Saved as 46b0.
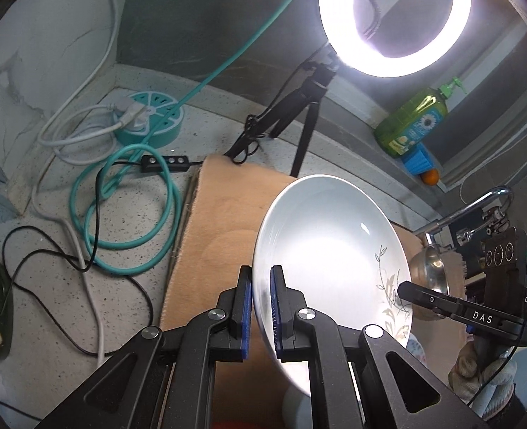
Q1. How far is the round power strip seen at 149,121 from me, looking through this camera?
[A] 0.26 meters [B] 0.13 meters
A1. [A]

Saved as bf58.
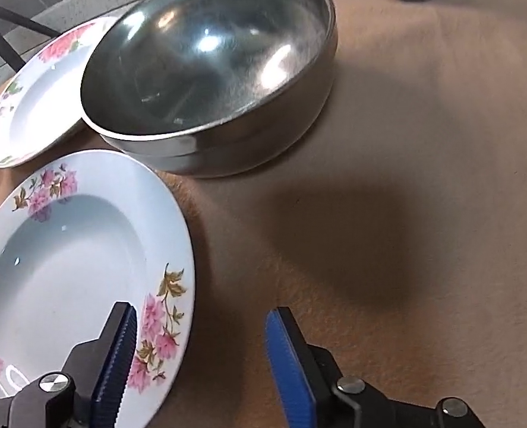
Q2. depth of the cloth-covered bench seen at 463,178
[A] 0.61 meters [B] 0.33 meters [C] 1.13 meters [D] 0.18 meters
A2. [D]

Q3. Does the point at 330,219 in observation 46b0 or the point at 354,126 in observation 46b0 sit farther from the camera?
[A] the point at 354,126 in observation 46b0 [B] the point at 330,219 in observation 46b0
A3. [A]

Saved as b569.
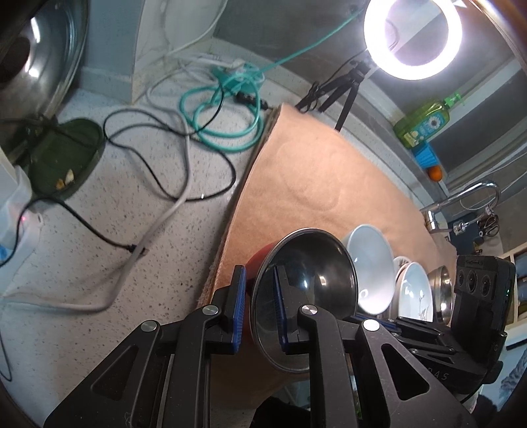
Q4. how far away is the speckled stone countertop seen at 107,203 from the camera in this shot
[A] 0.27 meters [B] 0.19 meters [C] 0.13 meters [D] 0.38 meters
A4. [B]

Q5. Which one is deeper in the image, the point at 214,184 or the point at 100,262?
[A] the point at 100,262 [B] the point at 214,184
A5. [B]

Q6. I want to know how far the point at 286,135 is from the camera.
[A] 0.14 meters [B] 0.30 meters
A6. [B]

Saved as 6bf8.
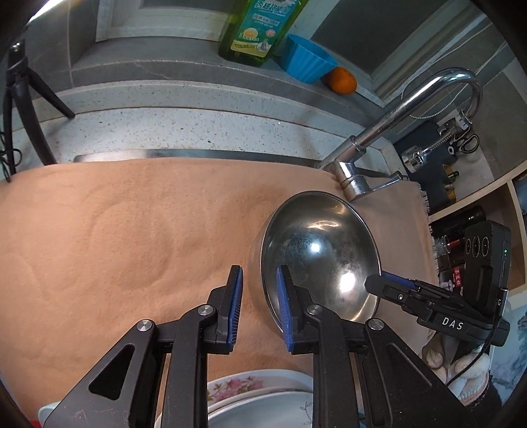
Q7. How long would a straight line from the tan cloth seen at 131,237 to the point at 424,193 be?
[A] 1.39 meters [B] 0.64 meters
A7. [B]

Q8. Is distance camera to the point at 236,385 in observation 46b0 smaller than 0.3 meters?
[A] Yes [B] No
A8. [A]

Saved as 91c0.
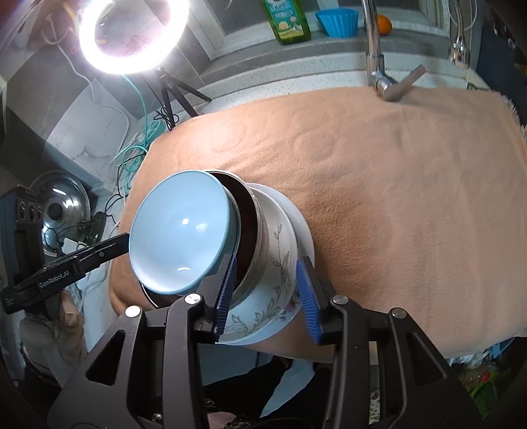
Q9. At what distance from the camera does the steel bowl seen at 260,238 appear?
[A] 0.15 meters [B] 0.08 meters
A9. [A]

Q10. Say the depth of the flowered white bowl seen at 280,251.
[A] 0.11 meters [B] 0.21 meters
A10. [B]

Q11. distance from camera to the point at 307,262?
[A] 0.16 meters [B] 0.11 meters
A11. [B]

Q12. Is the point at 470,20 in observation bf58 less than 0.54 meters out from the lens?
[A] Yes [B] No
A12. [A]

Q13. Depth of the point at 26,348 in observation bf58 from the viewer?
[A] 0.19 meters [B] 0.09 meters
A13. [A]

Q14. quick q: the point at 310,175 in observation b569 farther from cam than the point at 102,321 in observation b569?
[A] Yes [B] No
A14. [A]

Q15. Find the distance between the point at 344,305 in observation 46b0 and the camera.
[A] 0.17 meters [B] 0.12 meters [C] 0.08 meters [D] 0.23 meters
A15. [A]

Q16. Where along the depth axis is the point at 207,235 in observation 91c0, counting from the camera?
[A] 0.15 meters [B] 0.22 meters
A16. [A]

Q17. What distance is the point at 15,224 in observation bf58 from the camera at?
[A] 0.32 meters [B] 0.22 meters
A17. [B]

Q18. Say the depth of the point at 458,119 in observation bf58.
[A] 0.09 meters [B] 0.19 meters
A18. [B]

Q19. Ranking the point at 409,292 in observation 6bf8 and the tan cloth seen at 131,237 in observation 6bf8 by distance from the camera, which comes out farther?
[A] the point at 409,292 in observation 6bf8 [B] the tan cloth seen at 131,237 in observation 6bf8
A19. [B]

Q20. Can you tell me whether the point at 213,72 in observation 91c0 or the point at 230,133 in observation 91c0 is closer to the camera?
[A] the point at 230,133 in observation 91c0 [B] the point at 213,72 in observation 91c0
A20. [A]

